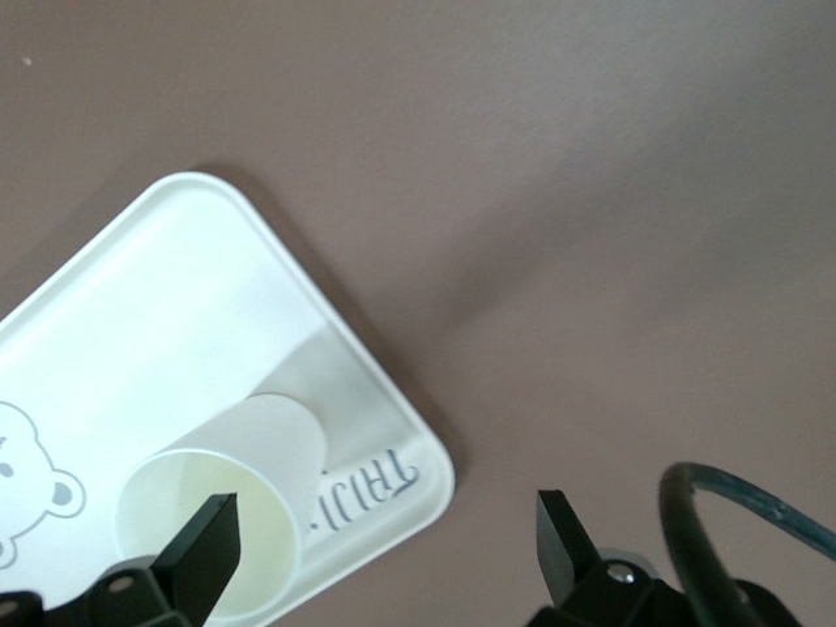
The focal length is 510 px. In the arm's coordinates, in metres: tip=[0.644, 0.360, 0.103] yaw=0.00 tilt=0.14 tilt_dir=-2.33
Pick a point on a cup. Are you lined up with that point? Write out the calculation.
Cup: pixel (259, 451)
Where the gripper would land: (417, 387)
Error right in the image ~ -0.058 m
Error up in the image ~ -0.004 m
Image right, in the arm's axes = (cos(yaw), sin(yaw)) = (cos(0.00), sin(0.00)) = (1.000, 0.000)
Image up, in the arm's axes = (-sin(yaw), cos(yaw)) = (0.000, 1.000)
Move = error right * image right + error up * image up = -0.058 * (1.000, 0.000) + (-0.004) * (0.000, 1.000) = (-0.058, -0.004) m
Goal = tip + move = (0.644, 0.360) + (-0.058, -0.004) = (0.586, 0.356) m
Length of the move = sqrt((-0.058)**2 + (-0.004)**2) = 0.058 m
Lined up (within 0.02 m)? 0.058 >= 0.02, so no
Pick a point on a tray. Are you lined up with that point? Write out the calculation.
Tray: pixel (184, 314)
Where the gripper would land: (417, 387)
Error right in the image ~ -0.118 m
Error up in the image ~ 0.040 m
Image right, in the arm's axes = (cos(yaw), sin(yaw)) = (cos(0.00), sin(0.00)) = (1.000, 0.000)
Image up, in the arm's axes = (-sin(yaw), cos(yaw)) = (0.000, 1.000)
Move = error right * image right + error up * image up = -0.118 * (1.000, 0.000) + 0.040 * (0.000, 1.000) = (-0.118, 0.040) m
Goal = tip + move = (0.644, 0.360) + (-0.118, 0.040) = (0.526, 0.400) m
Length of the move = sqrt((-0.118)**2 + 0.040**2) = 0.125 m
Lined up (within 0.02 m)? 0.125 >= 0.02, so no
